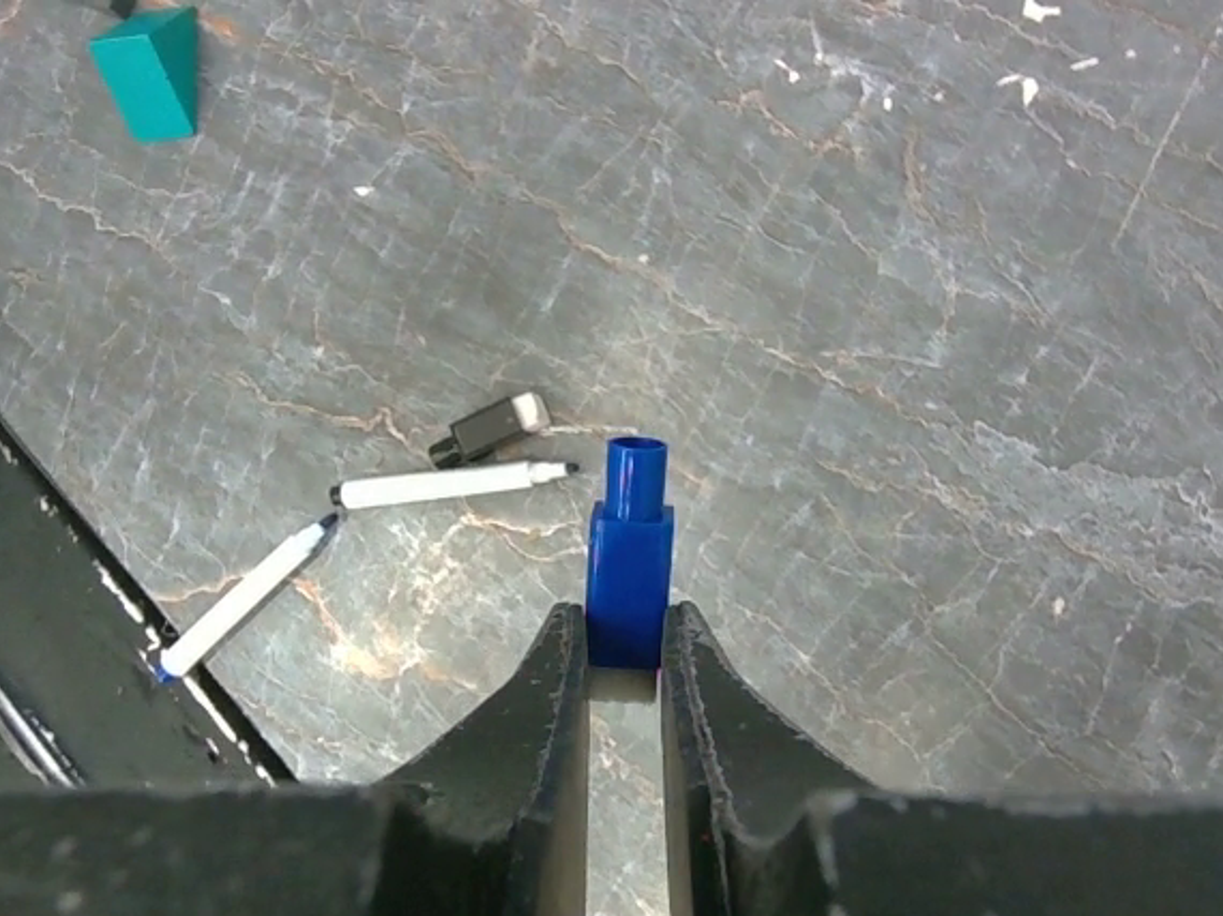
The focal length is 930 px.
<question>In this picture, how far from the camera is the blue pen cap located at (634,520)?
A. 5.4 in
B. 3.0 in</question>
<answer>A. 5.4 in</answer>
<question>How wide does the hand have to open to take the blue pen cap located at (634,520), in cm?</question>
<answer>1.2 cm</answer>
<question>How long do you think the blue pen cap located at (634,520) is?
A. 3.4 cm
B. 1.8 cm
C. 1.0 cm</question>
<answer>A. 3.4 cm</answer>
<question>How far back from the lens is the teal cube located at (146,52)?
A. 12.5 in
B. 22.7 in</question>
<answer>A. 12.5 in</answer>
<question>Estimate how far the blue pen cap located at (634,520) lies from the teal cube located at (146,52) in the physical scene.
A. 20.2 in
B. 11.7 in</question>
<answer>B. 11.7 in</answer>
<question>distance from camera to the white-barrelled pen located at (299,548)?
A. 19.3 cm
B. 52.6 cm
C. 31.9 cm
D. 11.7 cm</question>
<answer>C. 31.9 cm</answer>
